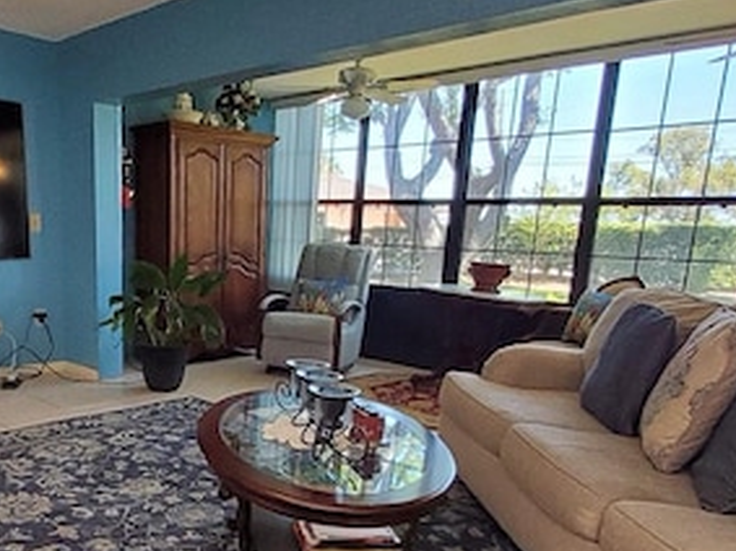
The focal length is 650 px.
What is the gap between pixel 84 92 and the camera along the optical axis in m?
4.21

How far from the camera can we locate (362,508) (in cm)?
164

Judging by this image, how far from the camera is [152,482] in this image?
8.44 feet

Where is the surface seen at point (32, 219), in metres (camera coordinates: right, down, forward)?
(-2.39, -0.41, 4.31)

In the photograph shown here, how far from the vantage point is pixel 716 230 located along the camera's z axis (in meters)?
4.70

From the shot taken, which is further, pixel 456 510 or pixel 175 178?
pixel 175 178

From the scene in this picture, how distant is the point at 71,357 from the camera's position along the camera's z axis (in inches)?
176

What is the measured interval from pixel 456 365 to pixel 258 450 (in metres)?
3.36

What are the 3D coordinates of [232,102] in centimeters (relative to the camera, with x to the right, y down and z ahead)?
(-113, -135, 531)

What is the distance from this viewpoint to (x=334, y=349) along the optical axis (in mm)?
4700

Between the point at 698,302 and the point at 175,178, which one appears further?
the point at 175,178

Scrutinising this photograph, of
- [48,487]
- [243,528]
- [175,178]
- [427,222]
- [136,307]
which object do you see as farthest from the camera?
[427,222]

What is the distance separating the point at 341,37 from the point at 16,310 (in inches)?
116

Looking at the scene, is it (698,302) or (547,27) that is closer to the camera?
(698,302)

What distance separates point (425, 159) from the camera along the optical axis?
223 inches

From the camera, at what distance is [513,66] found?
4.81m

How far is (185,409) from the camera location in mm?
3645

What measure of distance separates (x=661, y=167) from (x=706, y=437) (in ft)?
10.1

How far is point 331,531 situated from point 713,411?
44.7 inches

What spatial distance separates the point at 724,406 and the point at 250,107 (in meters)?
4.25

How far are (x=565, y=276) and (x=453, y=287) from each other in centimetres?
77

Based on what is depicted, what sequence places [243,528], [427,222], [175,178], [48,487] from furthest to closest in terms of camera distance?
1. [427,222]
2. [175,178]
3. [48,487]
4. [243,528]

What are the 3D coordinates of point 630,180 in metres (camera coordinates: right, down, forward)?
(1.63, -0.57, 4.93)
